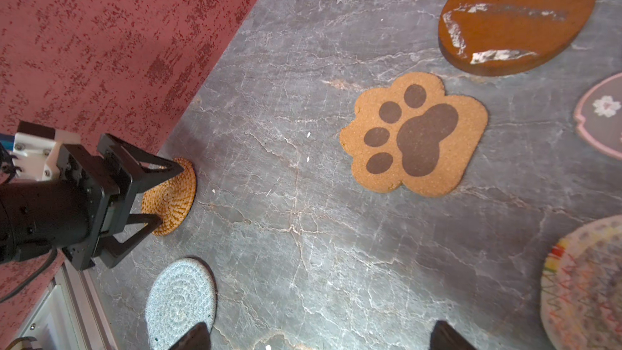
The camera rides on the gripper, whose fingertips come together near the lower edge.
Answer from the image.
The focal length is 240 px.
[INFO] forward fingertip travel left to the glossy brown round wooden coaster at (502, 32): 182 millimeters.
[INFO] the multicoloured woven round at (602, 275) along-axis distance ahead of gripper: 49 millimeters.
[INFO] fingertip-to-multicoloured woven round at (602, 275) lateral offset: Right by 178 millimeters.
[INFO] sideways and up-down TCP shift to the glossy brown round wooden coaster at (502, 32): Right by 163 millimeters / up by 115 millimeters.
